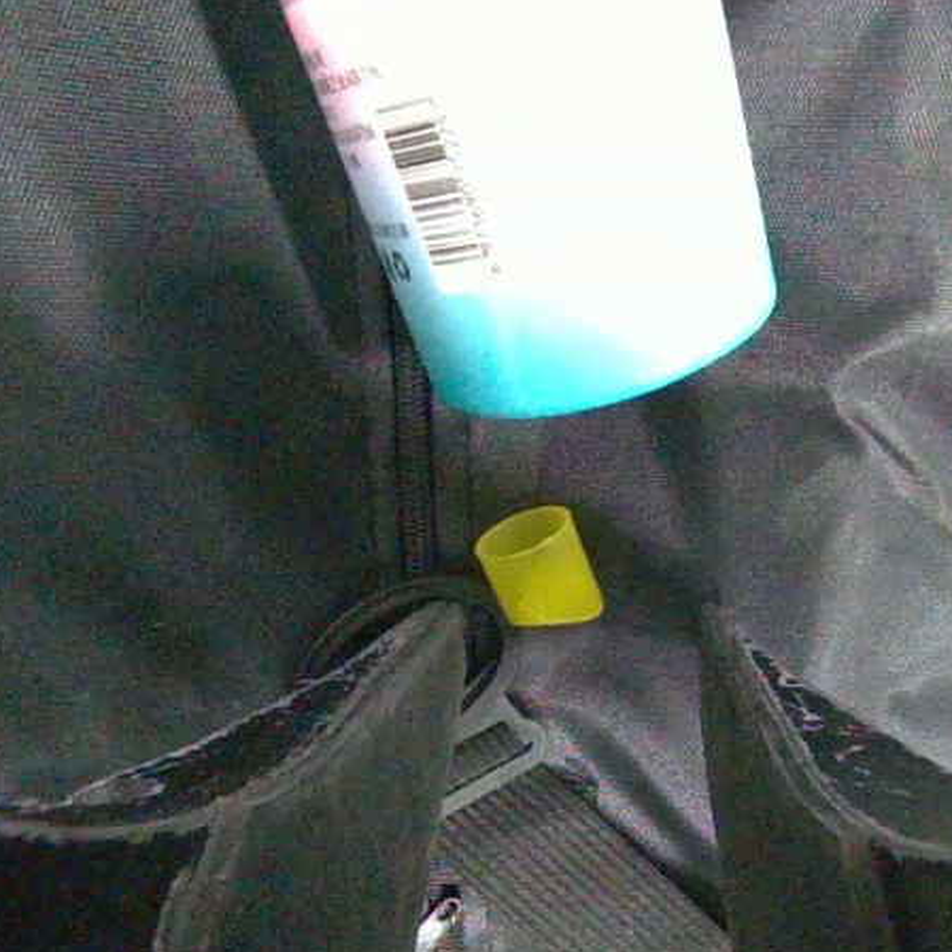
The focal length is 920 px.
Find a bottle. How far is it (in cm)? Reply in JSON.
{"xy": [532, 111], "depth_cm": 8.7}
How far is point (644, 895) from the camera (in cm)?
16.3
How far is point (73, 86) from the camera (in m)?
0.097
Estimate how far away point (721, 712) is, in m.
0.117
